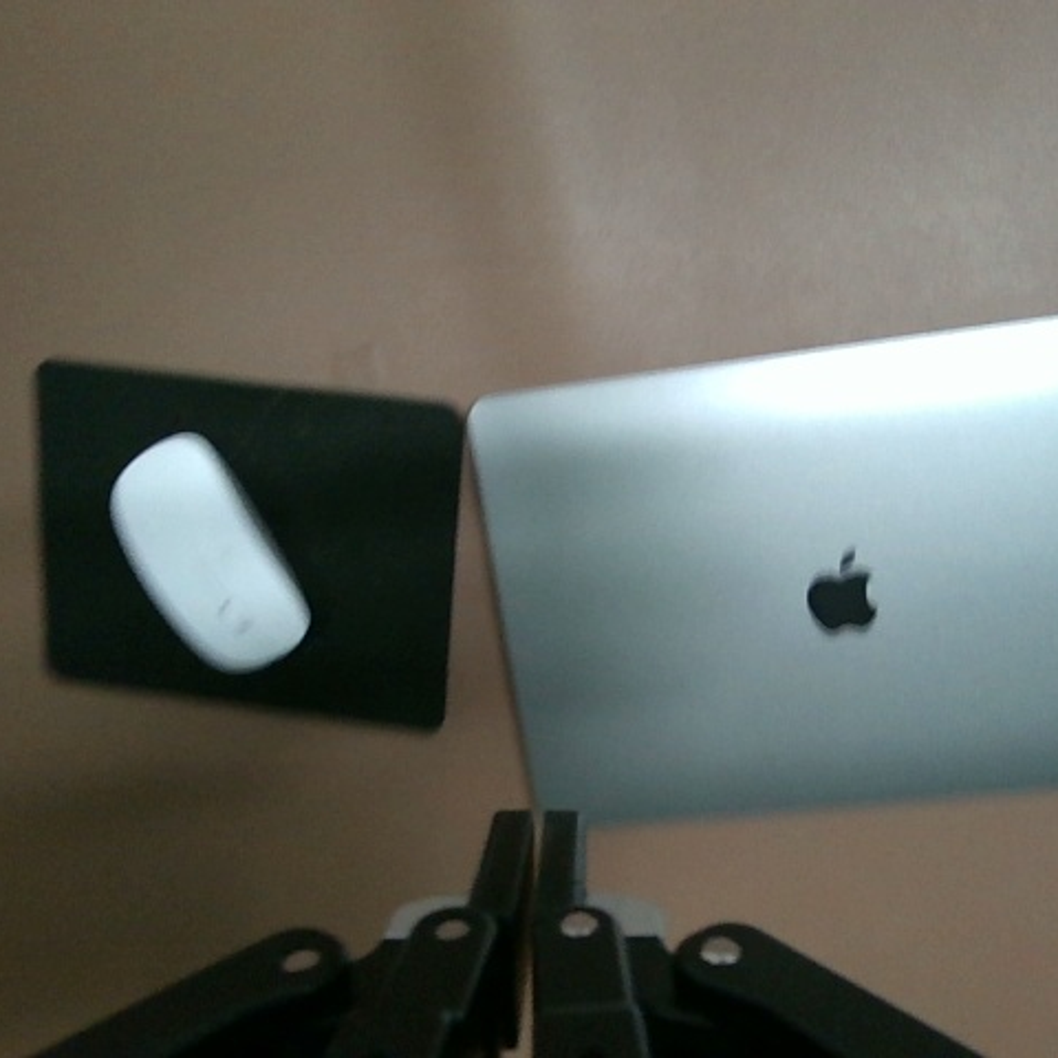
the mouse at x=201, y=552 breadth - 6 cm.
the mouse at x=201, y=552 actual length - 11 cm.
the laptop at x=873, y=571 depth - 37 cm.
